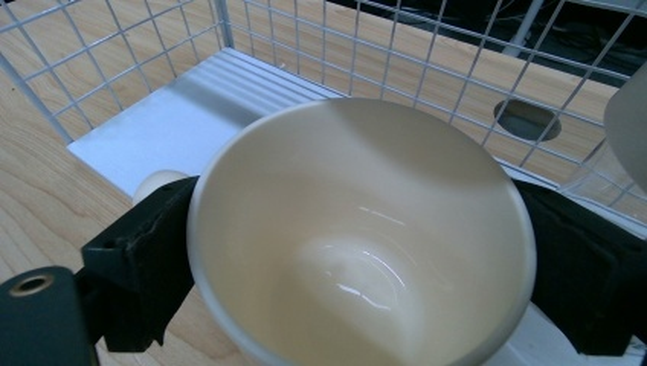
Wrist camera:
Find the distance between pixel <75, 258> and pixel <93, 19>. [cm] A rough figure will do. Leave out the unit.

31

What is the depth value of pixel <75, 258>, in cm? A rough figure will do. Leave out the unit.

19

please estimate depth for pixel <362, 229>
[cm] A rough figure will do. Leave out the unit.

12

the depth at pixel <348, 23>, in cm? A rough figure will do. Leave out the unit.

35

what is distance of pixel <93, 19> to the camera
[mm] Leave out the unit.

364

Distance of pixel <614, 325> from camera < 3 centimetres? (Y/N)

N.

